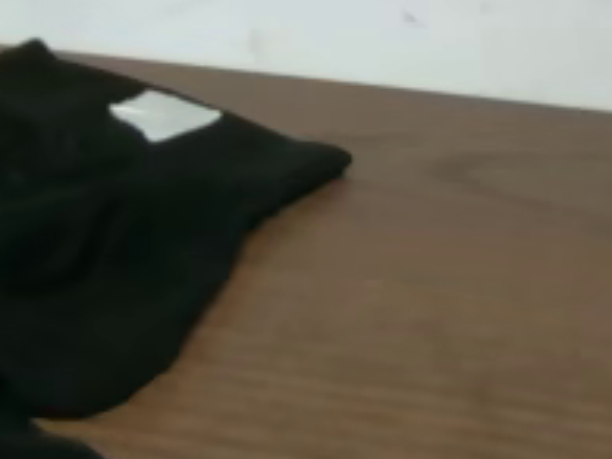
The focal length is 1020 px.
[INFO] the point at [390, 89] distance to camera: 61 centimetres
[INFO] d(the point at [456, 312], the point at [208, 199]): 12 centimetres
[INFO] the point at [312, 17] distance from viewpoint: 60 centimetres
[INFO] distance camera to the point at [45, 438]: 32 centimetres
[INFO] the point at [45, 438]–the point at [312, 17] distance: 34 centimetres
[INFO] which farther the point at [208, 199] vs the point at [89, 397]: The point at [208, 199]
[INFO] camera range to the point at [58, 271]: 41 centimetres
